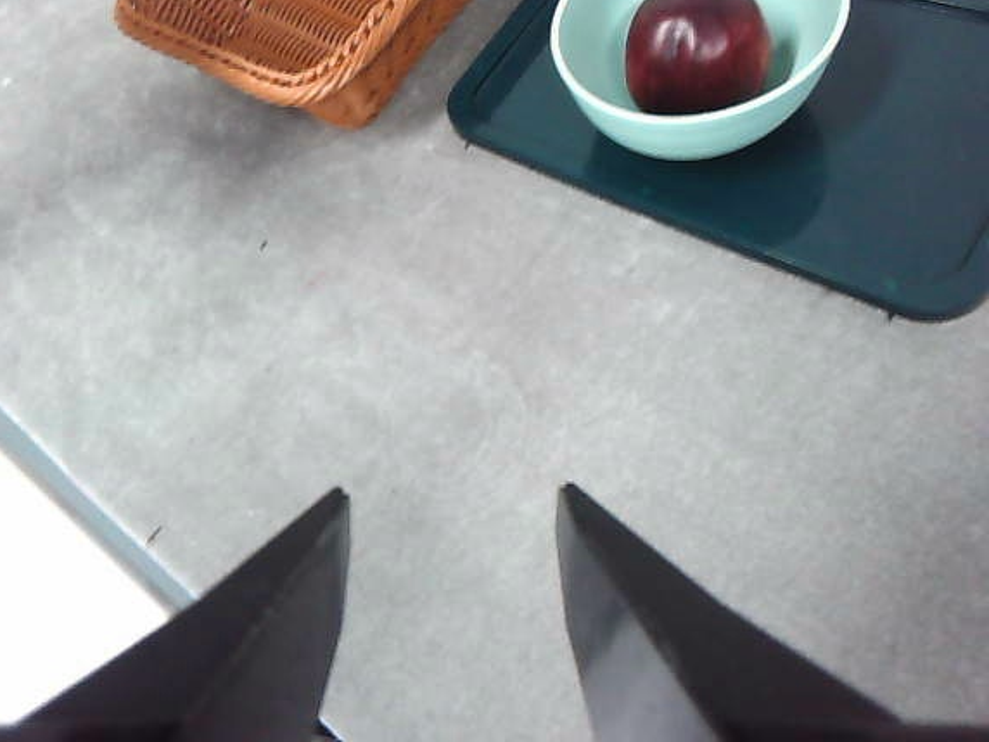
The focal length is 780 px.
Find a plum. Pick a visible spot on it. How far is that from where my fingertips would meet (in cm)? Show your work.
Where the fingertips would meet: at (455, 512), depth ≈ 12.3 cm
Plum: at (695, 45), depth ≈ 32.3 cm
Forward = object depth − fingertip depth = 32.3 − 12.3 = 20.0 cm
Right of the fingertips ≈ 10.1 cm
Down from the fingertips ≈ -14.5 cm
Distance = √(forward² + right² + down²) = √(20.0² + 10.1² + (-14.5)²) = 26.7 cm
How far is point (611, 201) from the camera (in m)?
0.367
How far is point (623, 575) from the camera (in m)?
0.091
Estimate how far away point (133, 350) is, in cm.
41.6
